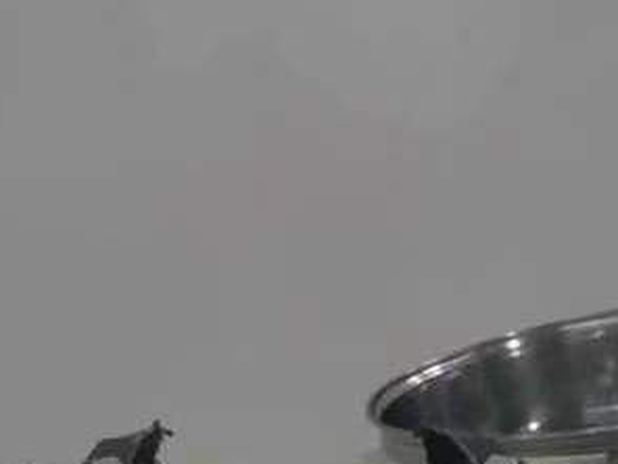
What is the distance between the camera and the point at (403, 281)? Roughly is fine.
That's 72cm.
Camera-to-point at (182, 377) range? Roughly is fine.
67cm, roughly.
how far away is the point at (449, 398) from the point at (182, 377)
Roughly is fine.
~28cm
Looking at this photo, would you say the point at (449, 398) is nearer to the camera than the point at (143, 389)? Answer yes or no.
Yes
